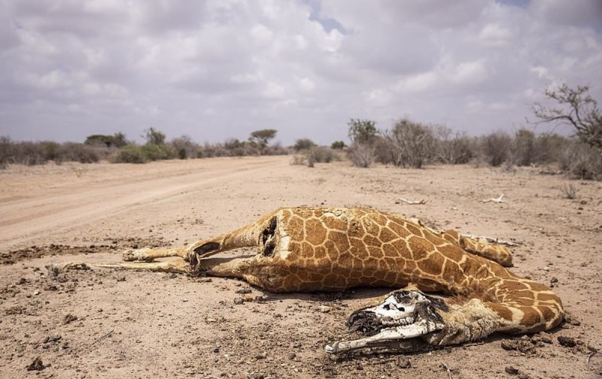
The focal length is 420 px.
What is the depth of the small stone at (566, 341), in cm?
345.5
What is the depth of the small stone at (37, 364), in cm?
313.1
